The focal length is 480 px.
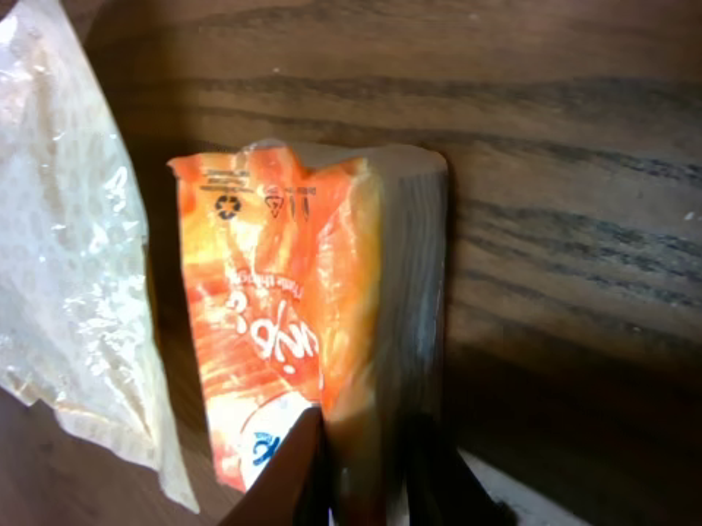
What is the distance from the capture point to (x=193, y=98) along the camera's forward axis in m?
0.138

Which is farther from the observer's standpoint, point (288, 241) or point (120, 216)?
point (120, 216)

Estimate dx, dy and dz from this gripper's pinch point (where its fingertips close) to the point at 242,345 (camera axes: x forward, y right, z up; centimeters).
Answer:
(0.3, -2.8, 1.8)

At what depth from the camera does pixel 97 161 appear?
0.143 metres

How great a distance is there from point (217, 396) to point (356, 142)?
0.205ft

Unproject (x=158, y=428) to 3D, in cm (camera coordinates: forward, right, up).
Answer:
(14.6, -5.7, -5.0)

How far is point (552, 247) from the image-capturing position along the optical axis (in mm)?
78

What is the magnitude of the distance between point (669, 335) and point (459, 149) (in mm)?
46

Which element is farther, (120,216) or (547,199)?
(120,216)

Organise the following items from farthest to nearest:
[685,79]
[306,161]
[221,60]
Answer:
[221,60]
[306,161]
[685,79]

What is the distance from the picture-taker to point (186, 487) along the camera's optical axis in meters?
0.139

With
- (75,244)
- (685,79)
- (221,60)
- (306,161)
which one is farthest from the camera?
(75,244)

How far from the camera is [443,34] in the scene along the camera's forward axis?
0.084 m

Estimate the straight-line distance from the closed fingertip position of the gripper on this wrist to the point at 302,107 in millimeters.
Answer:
74

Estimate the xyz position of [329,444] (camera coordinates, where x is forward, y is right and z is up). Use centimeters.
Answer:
(7.7, -0.3, -2.9)

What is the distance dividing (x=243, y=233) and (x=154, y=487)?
165 millimetres

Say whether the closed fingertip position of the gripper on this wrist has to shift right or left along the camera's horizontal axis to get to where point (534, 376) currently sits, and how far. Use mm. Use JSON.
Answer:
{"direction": "right", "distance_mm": 27}

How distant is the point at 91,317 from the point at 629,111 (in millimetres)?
161

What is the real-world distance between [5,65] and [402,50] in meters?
0.130

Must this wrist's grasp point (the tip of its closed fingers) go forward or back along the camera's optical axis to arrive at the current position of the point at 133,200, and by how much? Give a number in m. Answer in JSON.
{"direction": "forward", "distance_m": 0.043}

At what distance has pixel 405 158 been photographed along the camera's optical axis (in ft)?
0.265

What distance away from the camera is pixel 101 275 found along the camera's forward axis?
0.150 meters

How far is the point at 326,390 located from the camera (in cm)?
7.7

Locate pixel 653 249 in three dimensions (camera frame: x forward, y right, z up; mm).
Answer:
(68, 45, 2)

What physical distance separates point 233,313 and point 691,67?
0.286ft

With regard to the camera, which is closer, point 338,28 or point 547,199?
point 547,199

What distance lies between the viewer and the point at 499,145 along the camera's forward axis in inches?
3.20
